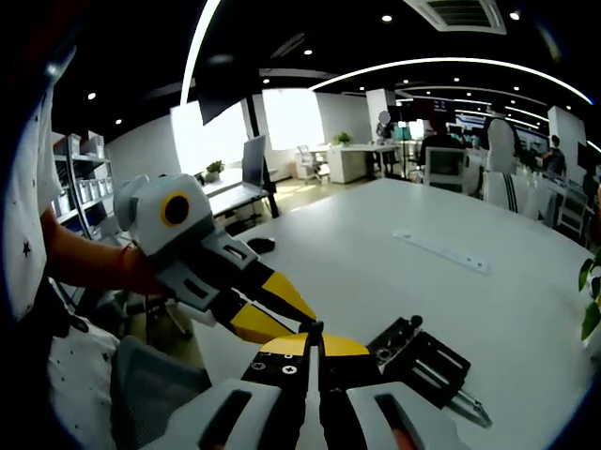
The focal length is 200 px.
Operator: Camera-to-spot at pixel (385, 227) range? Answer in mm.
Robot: 617 mm.
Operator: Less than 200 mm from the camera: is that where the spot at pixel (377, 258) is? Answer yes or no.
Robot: No.
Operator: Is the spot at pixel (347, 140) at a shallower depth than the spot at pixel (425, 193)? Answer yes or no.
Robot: No.
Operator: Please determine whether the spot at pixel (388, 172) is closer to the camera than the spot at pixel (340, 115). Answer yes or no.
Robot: Yes.
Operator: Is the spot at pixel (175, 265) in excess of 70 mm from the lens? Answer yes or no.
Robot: Yes.
